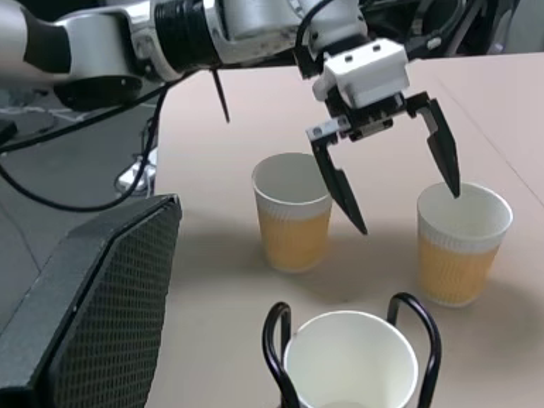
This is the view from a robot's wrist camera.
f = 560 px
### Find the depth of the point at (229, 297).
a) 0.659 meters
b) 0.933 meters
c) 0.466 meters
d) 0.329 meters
c

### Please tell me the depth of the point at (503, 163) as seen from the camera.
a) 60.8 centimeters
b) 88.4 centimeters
a

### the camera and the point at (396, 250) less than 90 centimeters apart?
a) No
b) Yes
b

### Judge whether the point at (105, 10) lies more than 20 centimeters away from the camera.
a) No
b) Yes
b

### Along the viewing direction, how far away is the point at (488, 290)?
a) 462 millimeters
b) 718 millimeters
a

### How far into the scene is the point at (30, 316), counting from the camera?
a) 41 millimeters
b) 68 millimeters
b

